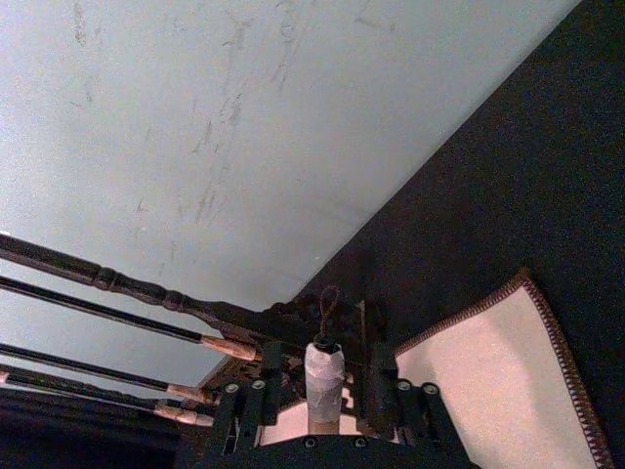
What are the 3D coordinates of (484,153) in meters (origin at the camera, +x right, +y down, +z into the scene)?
(0.124, -0.057, 0.271)

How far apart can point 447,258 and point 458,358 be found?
0.234ft

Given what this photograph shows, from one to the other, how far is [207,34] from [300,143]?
0.368 ft

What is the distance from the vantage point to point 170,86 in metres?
0.303

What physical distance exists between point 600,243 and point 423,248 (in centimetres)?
13.2

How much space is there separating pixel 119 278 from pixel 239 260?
257 millimetres

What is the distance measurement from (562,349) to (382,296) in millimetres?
164

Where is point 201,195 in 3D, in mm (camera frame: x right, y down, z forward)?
(-112, -40, 396)

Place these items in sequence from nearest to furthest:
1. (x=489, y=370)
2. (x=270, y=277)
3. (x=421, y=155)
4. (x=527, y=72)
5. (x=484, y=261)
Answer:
(x=489, y=370) < (x=484, y=261) < (x=527, y=72) < (x=421, y=155) < (x=270, y=277)

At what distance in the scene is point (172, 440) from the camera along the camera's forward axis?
3.262ft

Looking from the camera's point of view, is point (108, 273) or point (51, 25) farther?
point (51, 25)

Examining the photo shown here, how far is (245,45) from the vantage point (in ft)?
0.905

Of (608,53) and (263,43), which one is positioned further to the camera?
(263,43)

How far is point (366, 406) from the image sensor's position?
25.9 cm

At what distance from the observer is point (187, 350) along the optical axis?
709 mm

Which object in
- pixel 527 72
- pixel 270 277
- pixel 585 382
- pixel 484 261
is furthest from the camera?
pixel 270 277

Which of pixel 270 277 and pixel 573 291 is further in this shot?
pixel 270 277

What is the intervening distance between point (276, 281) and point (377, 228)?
18.9cm

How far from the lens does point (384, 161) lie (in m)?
0.350

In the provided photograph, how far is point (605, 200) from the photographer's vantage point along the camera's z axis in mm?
181

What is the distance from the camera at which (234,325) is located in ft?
0.803

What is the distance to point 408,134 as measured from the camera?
32.7 cm

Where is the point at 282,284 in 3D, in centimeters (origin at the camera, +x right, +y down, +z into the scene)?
(-3.7, 6.7, 51.8)
